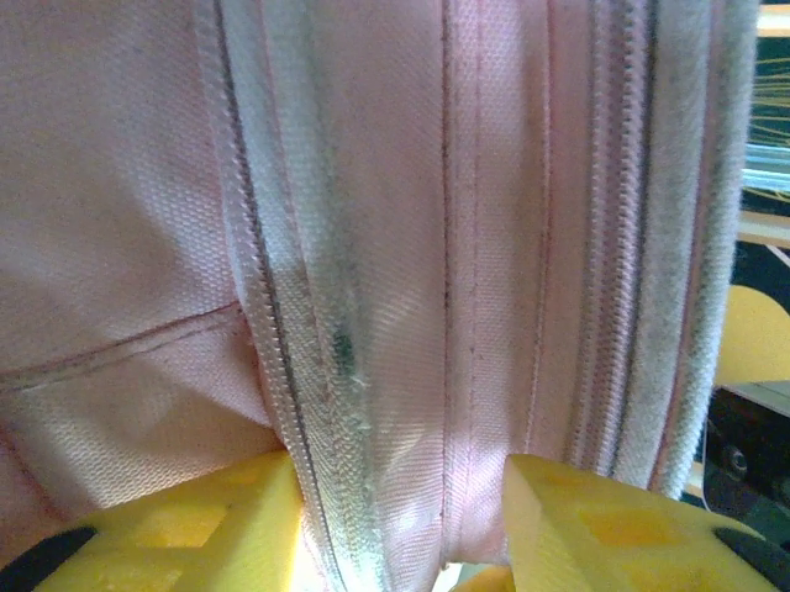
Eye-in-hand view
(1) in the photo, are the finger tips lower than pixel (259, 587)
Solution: No
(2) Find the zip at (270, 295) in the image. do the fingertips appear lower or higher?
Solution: Lower
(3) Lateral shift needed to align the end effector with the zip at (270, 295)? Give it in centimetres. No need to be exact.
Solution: Left: 2 centimetres
